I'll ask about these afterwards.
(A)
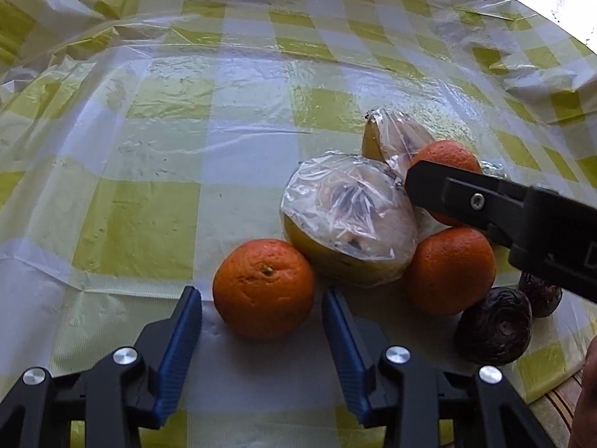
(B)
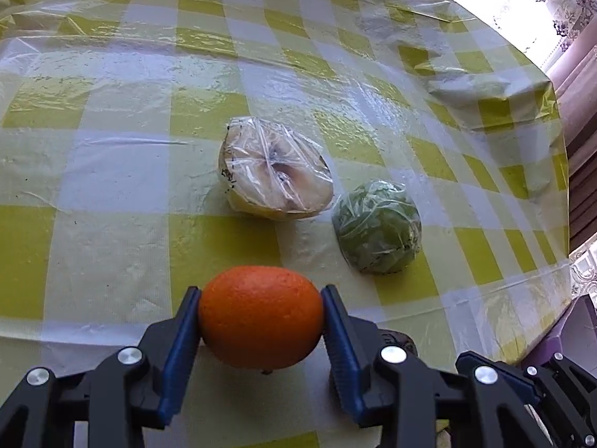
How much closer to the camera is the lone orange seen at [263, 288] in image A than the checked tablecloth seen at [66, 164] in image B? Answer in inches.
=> 1.7 inches.
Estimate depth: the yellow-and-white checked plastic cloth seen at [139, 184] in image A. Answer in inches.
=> Roughly 6.3 inches.
